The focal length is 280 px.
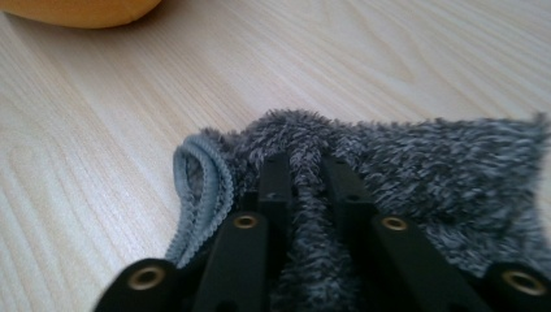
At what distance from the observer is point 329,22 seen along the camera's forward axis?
16.5 centimetres

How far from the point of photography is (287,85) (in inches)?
5.68

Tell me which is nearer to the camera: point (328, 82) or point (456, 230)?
point (456, 230)

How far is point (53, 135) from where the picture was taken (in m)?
0.129

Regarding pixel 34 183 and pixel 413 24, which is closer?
pixel 34 183

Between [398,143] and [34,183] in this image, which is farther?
[34,183]

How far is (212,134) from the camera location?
0.102 meters

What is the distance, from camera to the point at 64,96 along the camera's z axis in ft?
0.454

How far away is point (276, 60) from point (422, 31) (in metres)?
0.089

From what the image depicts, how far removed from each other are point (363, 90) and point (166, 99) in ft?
0.323

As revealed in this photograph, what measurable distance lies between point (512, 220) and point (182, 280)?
3.89 inches

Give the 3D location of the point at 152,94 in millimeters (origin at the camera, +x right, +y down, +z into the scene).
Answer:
(-61, -31, 140)

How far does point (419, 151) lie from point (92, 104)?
0.145 meters

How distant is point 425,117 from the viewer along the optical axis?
0.137 m

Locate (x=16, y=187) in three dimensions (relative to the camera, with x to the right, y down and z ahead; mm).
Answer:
(-108, 13, 118)

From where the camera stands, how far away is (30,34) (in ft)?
0.512

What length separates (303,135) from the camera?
4.01 inches

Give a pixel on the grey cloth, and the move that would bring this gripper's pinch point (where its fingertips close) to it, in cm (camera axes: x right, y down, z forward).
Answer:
(416, 169), offset (3.8, -0.2, -2.0)
